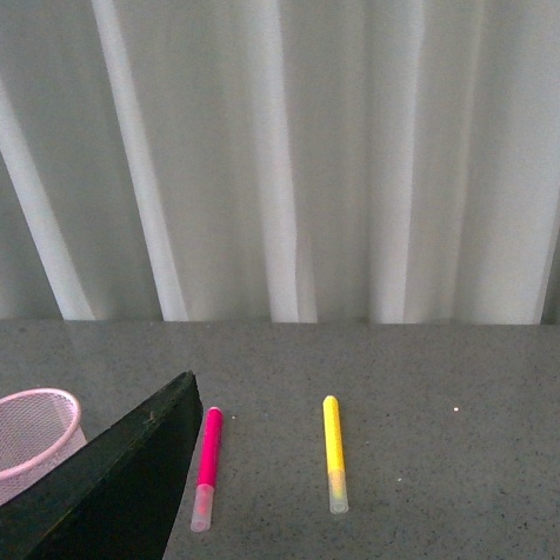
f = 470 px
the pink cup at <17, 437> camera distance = 38.4 cm.
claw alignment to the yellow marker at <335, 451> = Left by 1.9 cm, down by 29.0 cm.
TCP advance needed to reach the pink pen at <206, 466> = 20.9 cm.
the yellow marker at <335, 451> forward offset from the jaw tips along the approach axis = 22.8 cm.
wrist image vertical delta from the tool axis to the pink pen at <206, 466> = Down by 28.8 cm.
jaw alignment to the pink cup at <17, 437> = Left by 28.2 cm, down by 23.3 cm.
